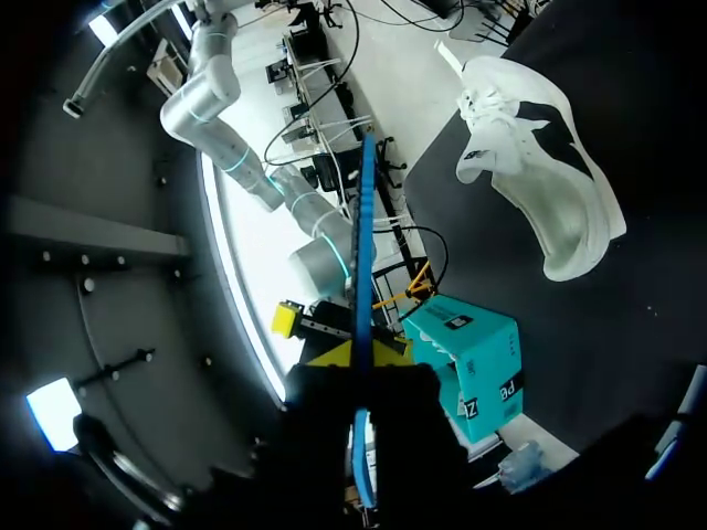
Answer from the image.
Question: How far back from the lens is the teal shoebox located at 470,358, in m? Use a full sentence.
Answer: Relative to the camera, the teal shoebox located at 470,358 sits at a depth of 0.363 metres.

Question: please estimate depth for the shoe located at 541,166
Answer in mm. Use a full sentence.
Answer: The camera is separated from the shoe located at 541,166 by 148 millimetres.

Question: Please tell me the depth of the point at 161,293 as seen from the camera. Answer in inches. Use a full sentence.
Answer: The camera sees the point at 161,293 at a depth of 86.4 inches.

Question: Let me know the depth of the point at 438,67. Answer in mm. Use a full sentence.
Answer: The point at 438,67 has a depth from the camera of 1087 millimetres.

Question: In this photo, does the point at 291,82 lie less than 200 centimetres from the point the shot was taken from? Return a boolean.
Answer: False

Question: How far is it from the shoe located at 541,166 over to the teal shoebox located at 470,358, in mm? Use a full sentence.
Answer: A straight line from the shoe located at 541,166 to the teal shoebox located at 470,358 would be 343 millimetres long.

